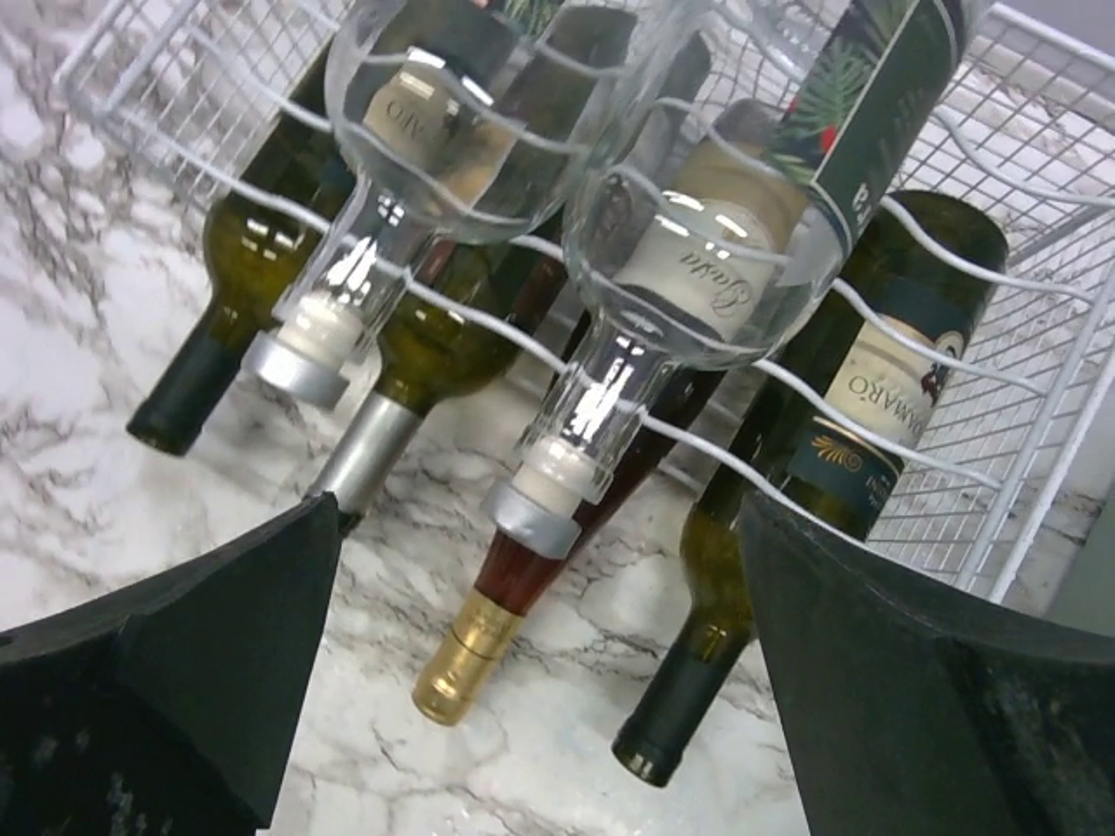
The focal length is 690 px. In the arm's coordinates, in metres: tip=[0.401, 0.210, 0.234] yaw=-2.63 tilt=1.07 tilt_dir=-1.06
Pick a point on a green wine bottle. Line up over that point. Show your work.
Green wine bottle: pixel (864, 373)
Spot straight below the gripper: (546, 527)
Offset right in the picture ≈ 0.134 m
Offset up in the picture ≈ 0.066 m
Picture right, in the arm's axes = (cos(yaw), sin(yaw)) = (cos(-2.63), sin(-2.63)) = (-0.872, -0.490)
Picture up, in the arm's axes = (-sin(yaw), cos(yaw)) = (0.490, -0.872)
Move = offset right · picture right + offset up · picture up = 0.134 · (-0.872, -0.490) + 0.066 · (0.490, -0.872) = (-0.085, -0.123) m
New position = tip + move = (0.401, 0.210) + (-0.085, -0.123) = (0.316, 0.087) m
Length of the move = √((-0.085)² + (-0.123)²) = 0.150 m
Lined up before the move (within 0.02 m)? 0.150 ≥ 0.02, so no
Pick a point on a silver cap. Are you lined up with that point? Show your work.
Silver cap: pixel (272, 361)
Spot straight below the gripper: (546, 527)
Offset right in the picture ≈ -0.085 m
Offset up in the picture ≈ 0.052 m
Picture right, in the arm's axes = (cos(yaw), sin(yaw)) = (cos(-2.63), sin(-2.63)) = (-0.872, -0.490)
Picture up, in the arm's axes = (-sin(yaw), cos(yaw)) = (0.490, -0.872)
Move = offset right · picture right + offset up · picture up = -0.085 · (-0.872, -0.490) + 0.052 · (0.490, -0.872) = (0.100, -0.004) m
New position = tip + move = (0.401, 0.210) + (0.100, -0.004) = (0.501, 0.206) m
Length of the move = √(0.100² + (-0.004)²) = 0.100 m
Lined up (within 0.02 m)? 0.100 ≥ 0.02, so no
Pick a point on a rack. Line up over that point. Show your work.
Rack: pixel (1016, 143)
Spot straight below the gripper: (546, 527)
Offset right in the picture ≈ 0.270 m
Offset up in the picture ≈ 0.222 m
Picture right, in the arm's axes = (cos(yaw), sin(yaw)) = (cos(-2.63), sin(-2.63)) = (-0.872, -0.490)
Picture up, in the arm's axes = (-sin(yaw), cos(yaw)) = (0.490, -0.872)
Move = offset right · picture right + offset up · picture up = 0.270 · (-0.872, -0.490) + 0.222 · (0.490, -0.872) = (-0.127, -0.326) m
New position = tip + move = (0.401, 0.210) + (-0.127, -0.326) = (0.274, -0.116) m
Length of the move = √((-0.127)² + (-0.326)²) = 0.350 m
Lined up before the move (within 0.02 m)? 0.350 ≥ 0.02, so no
